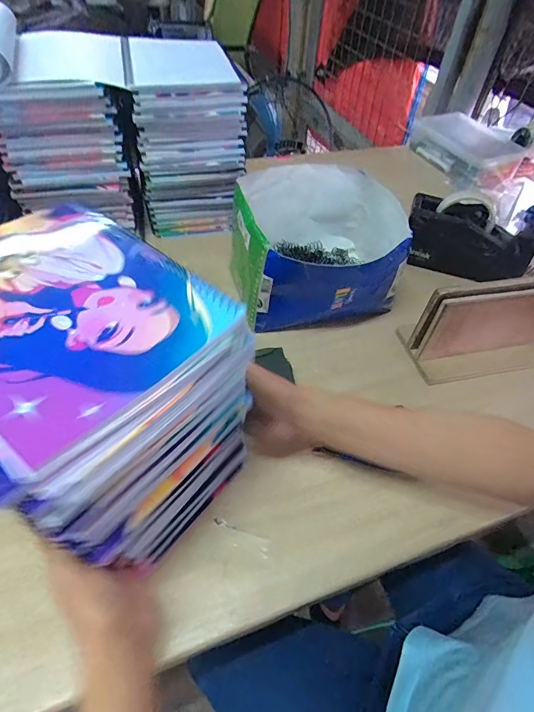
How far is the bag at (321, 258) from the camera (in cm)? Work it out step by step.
Endpoints: (232, 248), (410, 248)
Real size ~ 25.4 cm
Size in the image = 410 - 232 = 178 px
Focal length ~ 390 px
Distance from the camera = focal length * real size / size in the image = 390 * 25.4 / 178 = 55.7 cm
